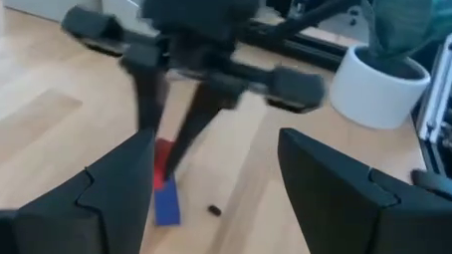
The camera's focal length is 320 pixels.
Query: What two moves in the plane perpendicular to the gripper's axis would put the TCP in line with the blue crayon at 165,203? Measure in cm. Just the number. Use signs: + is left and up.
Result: (2.9, -12.1)
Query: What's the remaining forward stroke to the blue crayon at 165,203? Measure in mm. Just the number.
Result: 117
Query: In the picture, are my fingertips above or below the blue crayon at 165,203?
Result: above
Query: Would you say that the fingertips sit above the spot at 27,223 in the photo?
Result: yes
